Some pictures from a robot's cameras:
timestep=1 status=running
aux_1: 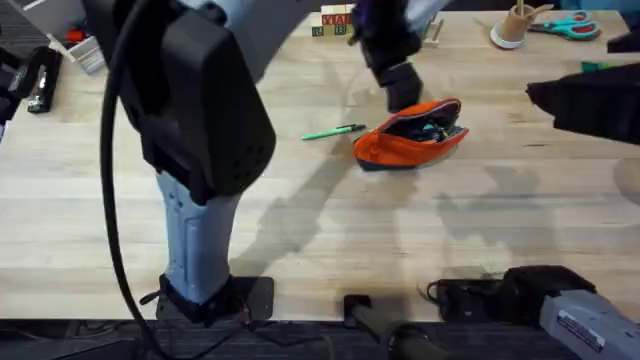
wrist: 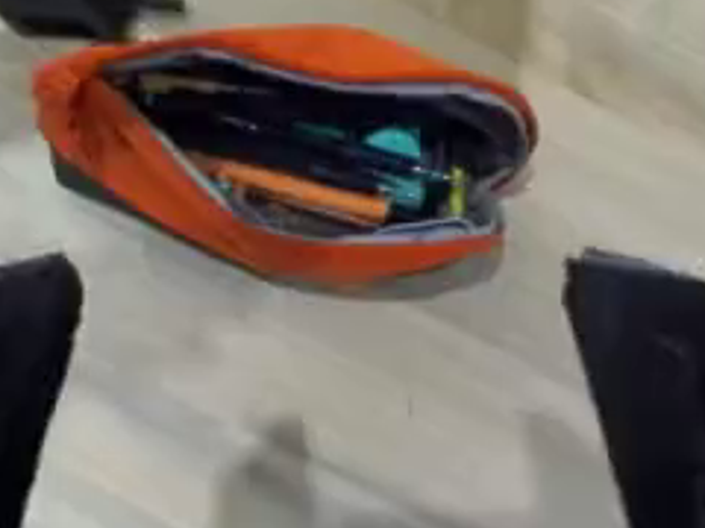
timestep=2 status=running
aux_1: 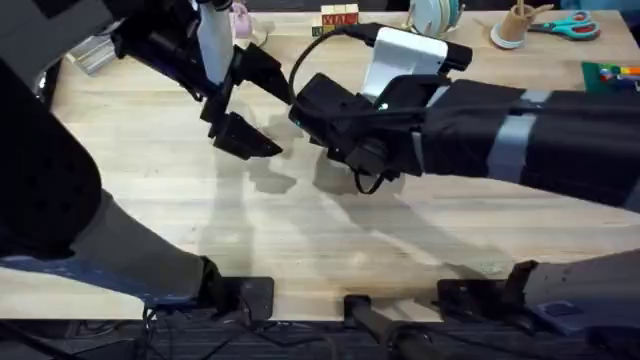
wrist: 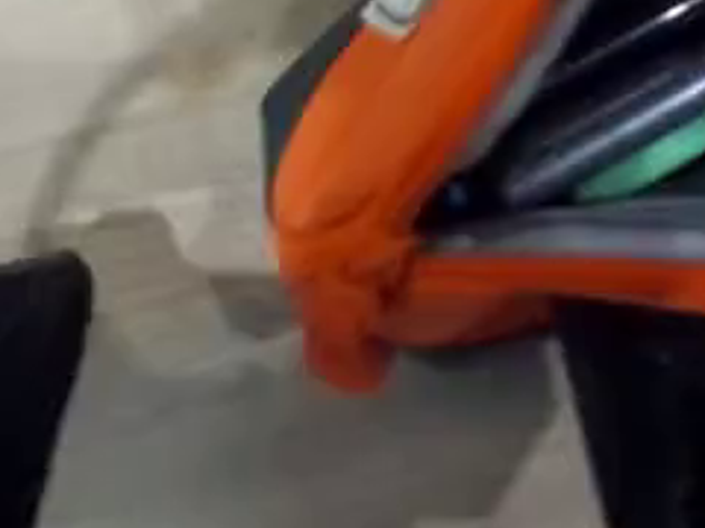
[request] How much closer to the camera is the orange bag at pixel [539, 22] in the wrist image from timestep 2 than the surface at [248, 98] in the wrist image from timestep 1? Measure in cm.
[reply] 30.4 cm.
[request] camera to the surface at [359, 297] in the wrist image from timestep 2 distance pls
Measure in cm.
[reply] Approximately 19.5 cm.
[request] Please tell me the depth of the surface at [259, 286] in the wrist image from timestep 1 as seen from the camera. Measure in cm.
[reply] Approximately 52.3 cm.
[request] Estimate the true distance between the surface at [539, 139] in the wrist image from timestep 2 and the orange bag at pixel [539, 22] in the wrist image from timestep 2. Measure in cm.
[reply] Approximately 2.6 cm.
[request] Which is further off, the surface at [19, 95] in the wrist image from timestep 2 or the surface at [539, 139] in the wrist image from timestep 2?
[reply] The surface at [19, 95] in the wrist image from timestep 2.
